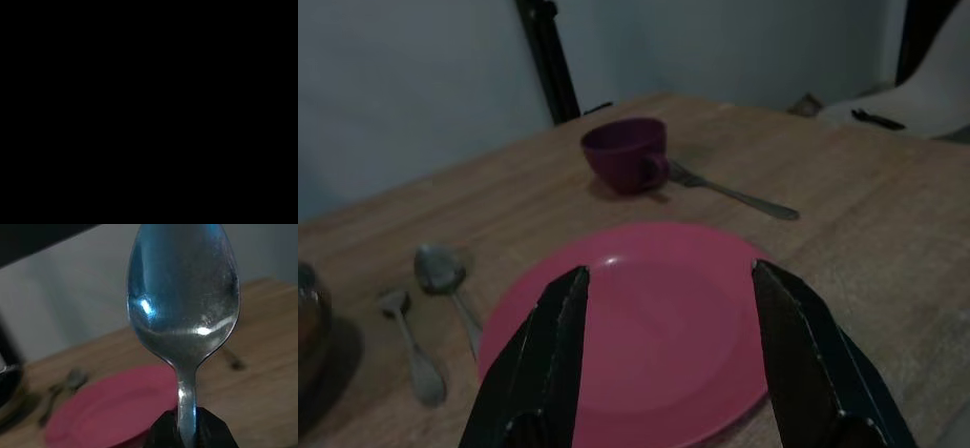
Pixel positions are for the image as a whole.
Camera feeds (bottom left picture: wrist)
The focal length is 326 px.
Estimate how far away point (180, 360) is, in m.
0.118
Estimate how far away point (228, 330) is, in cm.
11.9
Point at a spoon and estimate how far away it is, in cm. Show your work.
Position in the image: (185, 294)
Edge pixels: (132, 326), (234, 326)
Size in pixels = 234 − 132 = 102 px
Physical size ≈ 3.8 cm
Distance from the camera = focal length × physical size ÷ size in pixels = 326 × 3.8 ÷ 102 = 12.1 cm
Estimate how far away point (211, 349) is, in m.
0.118
